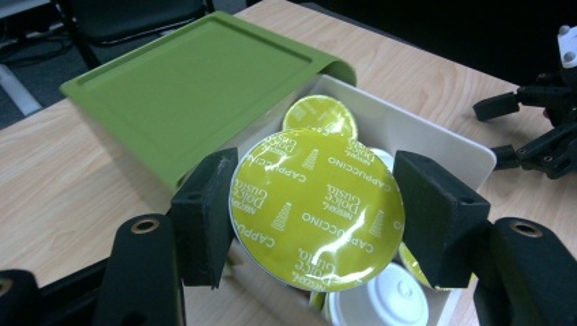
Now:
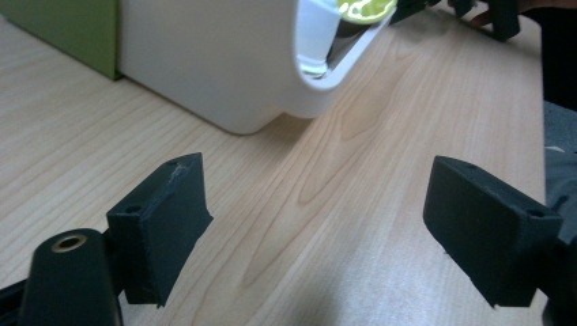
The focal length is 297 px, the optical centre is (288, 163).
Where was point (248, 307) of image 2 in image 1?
out of view
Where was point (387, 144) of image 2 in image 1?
out of view
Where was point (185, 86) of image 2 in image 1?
[282, 315]
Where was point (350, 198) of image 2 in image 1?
out of view
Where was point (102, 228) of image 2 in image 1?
on the gripper
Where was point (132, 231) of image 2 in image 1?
on the gripper
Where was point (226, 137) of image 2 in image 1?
out of view
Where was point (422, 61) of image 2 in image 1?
hidden
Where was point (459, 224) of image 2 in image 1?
on the gripper
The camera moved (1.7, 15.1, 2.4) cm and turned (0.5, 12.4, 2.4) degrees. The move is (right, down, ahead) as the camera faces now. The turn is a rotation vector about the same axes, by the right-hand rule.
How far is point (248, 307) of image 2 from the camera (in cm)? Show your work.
Same point in image 1: out of view, so can't triangulate
Depth ≈ 12.1 cm
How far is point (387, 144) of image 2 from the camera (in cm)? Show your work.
Same point in image 1: out of view, so can't triangulate
Depth ≈ 19.5 cm
